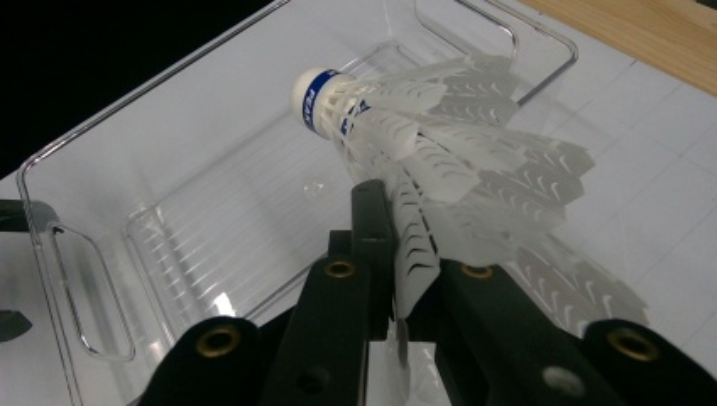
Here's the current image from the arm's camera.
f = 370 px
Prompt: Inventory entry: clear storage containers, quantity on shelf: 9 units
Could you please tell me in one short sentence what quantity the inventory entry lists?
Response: The inventory entry lists 9 units.

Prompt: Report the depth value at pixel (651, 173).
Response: 21.4 cm

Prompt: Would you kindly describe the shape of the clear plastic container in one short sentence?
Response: It is roughly rectangular with rounded corners.

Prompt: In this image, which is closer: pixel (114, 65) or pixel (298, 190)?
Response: Pixel (298, 190)

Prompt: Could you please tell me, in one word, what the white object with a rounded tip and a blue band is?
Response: Shuttlecock

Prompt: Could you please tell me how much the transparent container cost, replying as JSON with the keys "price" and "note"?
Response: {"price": null, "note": "The price cannot be told from the photo."}

